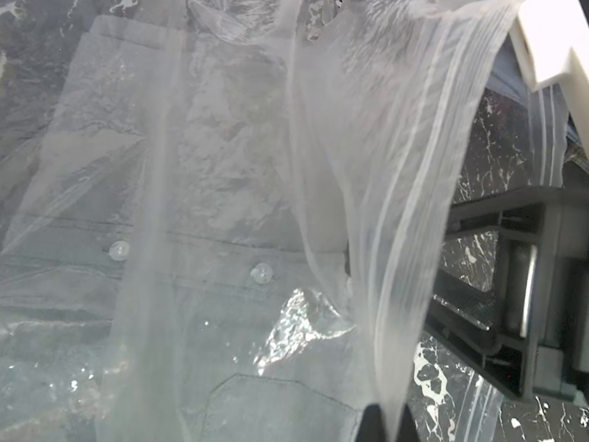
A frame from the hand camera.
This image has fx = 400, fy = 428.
Question: Depth to the point at x=95, y=73, please. [metres] Return JSON.
Answer: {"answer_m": 0.347}

Question: How far off is the point at x=493, y=357 from whoever took this picture? [metres] Return JSON.
Answer: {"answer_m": 0.137}

Question: The point at x=44, y=425 and the point at x=94, y=158: which of them is farther from the lens? Return JSON.
Answer: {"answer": "point at x=94, y=158"}

Question: How far does the point at x=548, y=428 lie from the point of view of this shot? [metres] Return JSON.
Answer: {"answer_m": 0.286}

Question: At what distance from the camera does the point at x=86, y=434 appear? [metres] Return JSON.
Answer: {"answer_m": 0.275}

